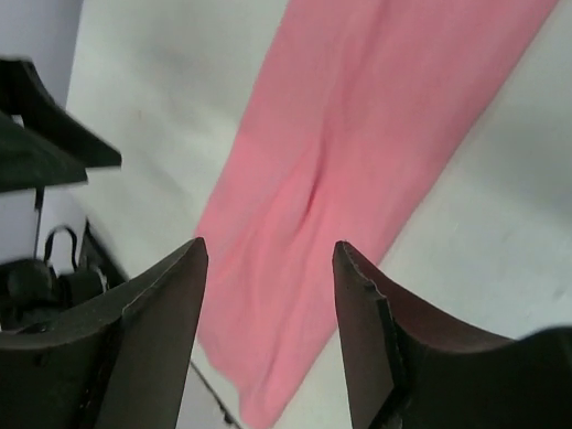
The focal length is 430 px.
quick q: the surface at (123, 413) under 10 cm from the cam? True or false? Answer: True
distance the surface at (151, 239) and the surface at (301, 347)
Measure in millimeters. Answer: Somewhere around 265 mm.
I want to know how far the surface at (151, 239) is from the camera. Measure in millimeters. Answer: The surface at (151, 239) sits about 547 mm away.
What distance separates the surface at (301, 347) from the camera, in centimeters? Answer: About 37.4 cm from the camera.
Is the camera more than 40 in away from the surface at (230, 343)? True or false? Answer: False
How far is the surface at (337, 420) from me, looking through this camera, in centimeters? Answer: It's roughly 35.1 cm from the lens.
